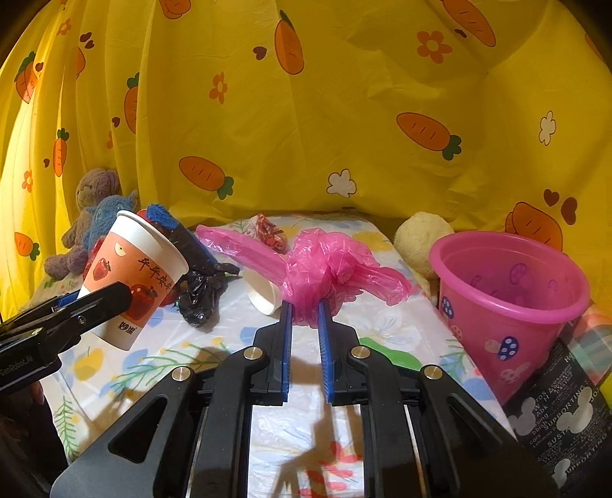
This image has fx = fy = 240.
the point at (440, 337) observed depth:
21.8 centimetres
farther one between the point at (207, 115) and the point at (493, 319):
The point at (207, 115)
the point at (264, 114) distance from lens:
41.2 centimetres
